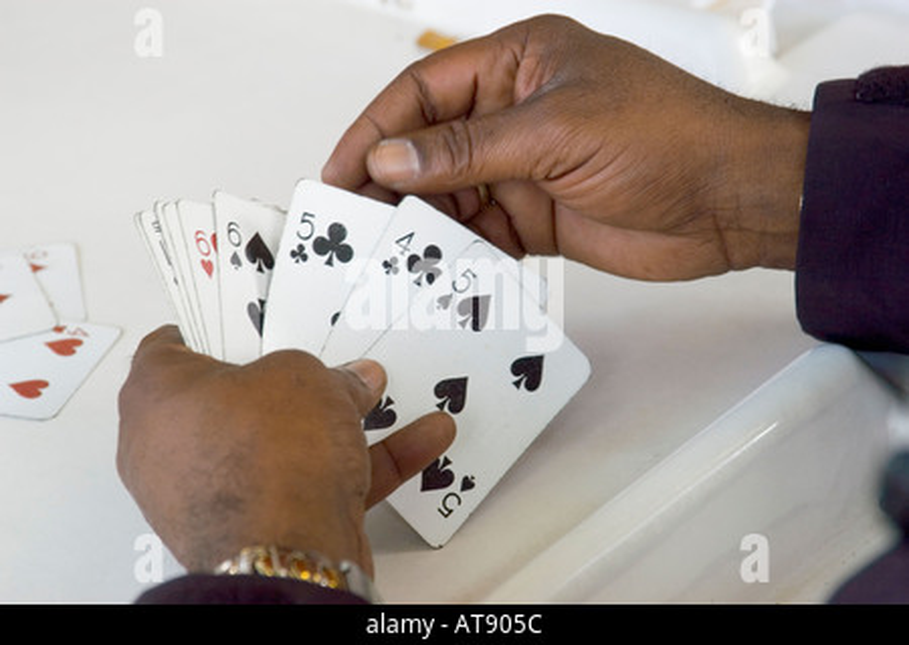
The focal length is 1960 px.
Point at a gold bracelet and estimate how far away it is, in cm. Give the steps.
Position in the image: (299, 569)
Edges: (221, 563), (374, 587)
Apparent size = √((374 − 221)² + (587 − 563)²) = 155 px
True size ≈ 5.1 cm
Distance from the camera = focal length × true size / apparent size = 1960 × 5.1 / 155 = 64.5 cm
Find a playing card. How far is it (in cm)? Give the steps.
Position in the image: (471, 387)
Edges: (427, 540), (508, 265)
Apparent size = √((508 − 427)² + (540 − 265)²) = 287 px
True size ≈ 11.4 cm
Distance from the camera = focal length × true size / apparent size = 1960 × 11.4 / 287 = 77.9 cm
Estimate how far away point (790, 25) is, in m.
1.08
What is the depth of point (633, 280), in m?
0.88
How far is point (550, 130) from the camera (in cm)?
79.4
